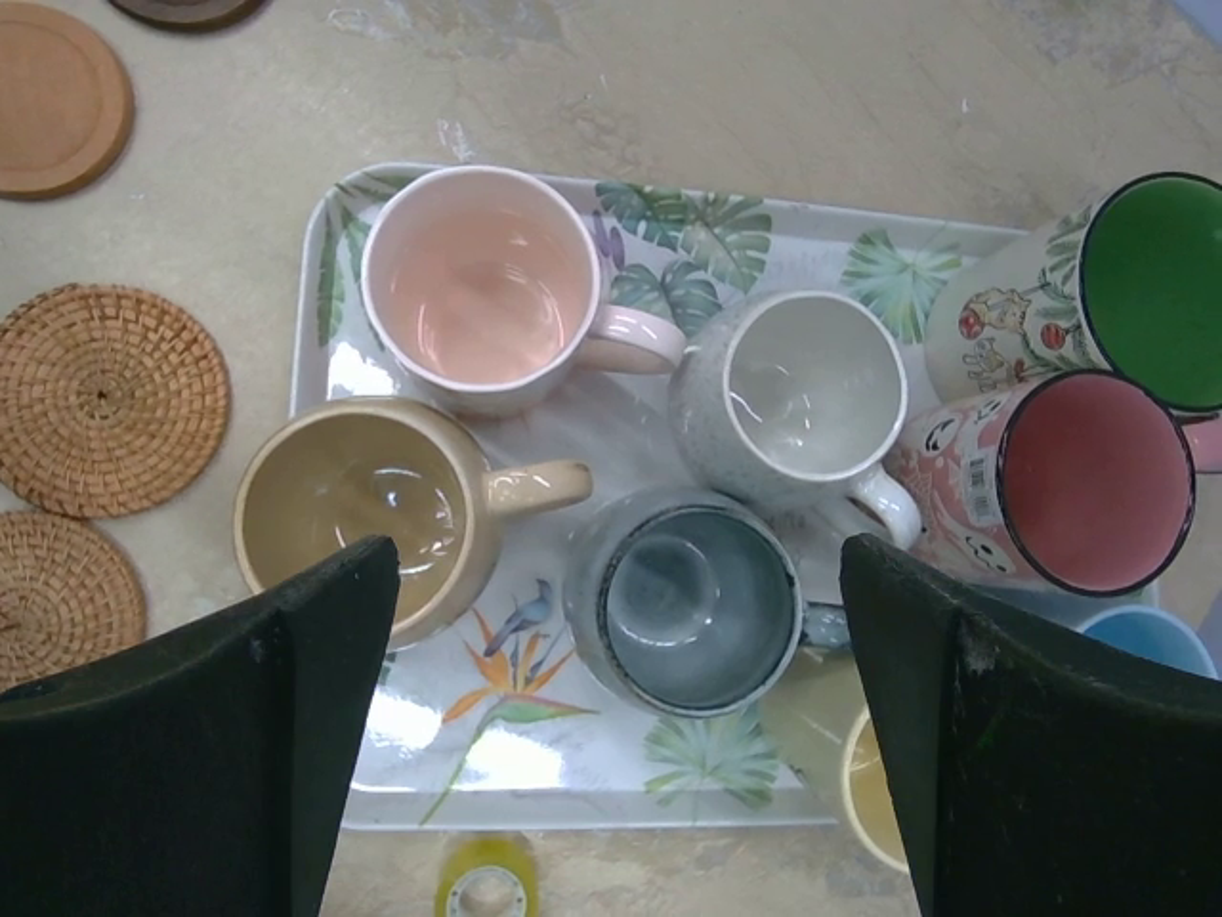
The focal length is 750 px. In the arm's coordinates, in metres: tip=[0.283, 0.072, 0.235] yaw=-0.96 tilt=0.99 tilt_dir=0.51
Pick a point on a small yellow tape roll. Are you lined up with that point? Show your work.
Small yellow tape roll: at (493, 860)
Going straight down, the gripper lands at: (552, 542)
Gap right in the picture ~ -0.027 m
Gap up in the picture ~ -0.146 m
Picture right, in the arm's axes = (cos(yaw), sin(yaw)) = (cos(-0.96), sin(-0.96)) = (0.574, -0.819)
Picture up, in the arm's axes = (-sin(yaw), cos(yaw)) = (0.819, 0.574)
Move = gap right * picture right + gap up * picture up = -0.027 * (0.574, -0.819) + (-0.146) * (0.819, 0.574) = (-0.135, -0.062) m
New position = tip + move = (0.283, 0.072) + (-0.135, -0.062) = (0.148, 0.010) m
Distance to move = sqrt((-0.135)**2 + (-0.062)**2) = 0.149 m
Lined up (within 0.02 m)? 0.149 >= 0.02, so no
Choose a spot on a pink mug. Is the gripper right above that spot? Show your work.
Pink mug: at (1054, 482)
Going straight down, the gripper lands at: (552, 542)
Gap right in the picture ~ 0.231 m
Gap up in the picture ~ 0.026 m
Picture right, in the arm's axes = (cos(yaw), sin(yaw)) = (cos(-0.96), sin(-0.96)) = (0.574, -0.819)
Picture up, in the arm's axes = (-sin(yaw), cos(yaw)) = (0.819, 0.574)
Move = gap right * picture right + gap up * picture up = 0.231 * (0.574, -0.819) + 0.026 * (0.819, 0.574) = (0.154, -0.174) m
New position = tip + move = (0.283, 0.072) + (0.154, -0.174) = (0.437, -0.102) m
Distance to move = sqrt(0.154**2 + (-0.174)**2) = 0.232 m
Lined up (within 0.02 m)? 0.232 >= 0.02, so no
